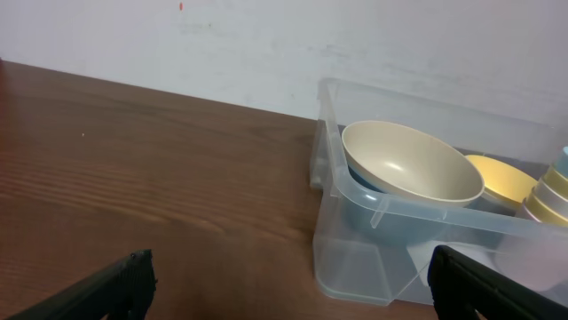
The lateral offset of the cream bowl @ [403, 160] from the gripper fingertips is 16.2 cm to the right.
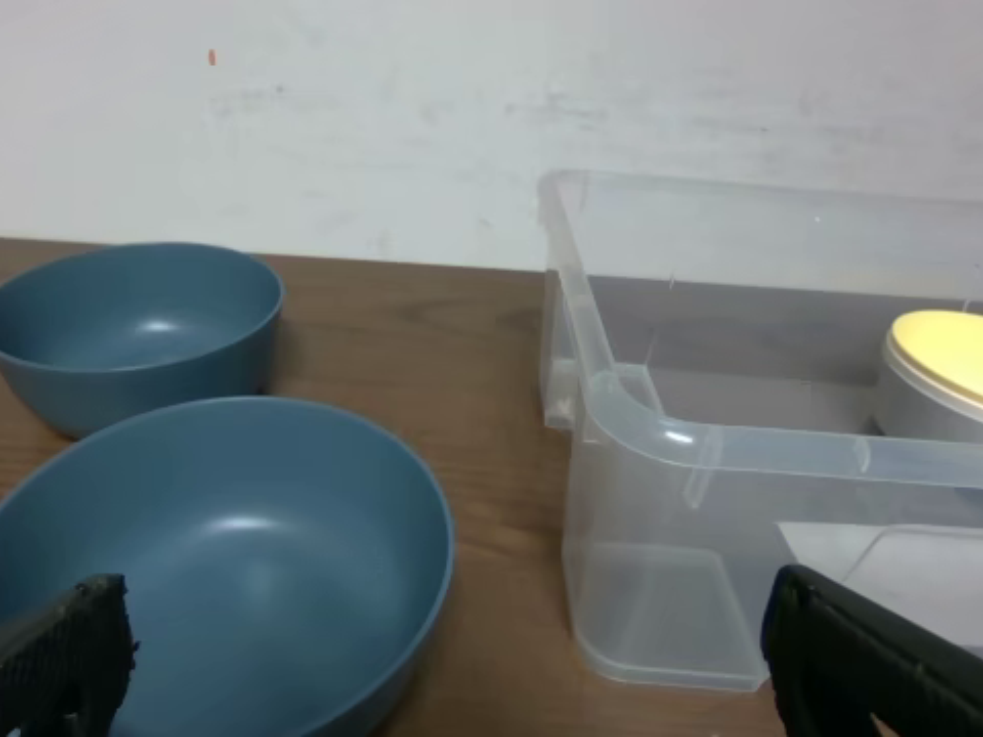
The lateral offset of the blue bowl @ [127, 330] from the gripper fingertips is 21.4 cm to the left.
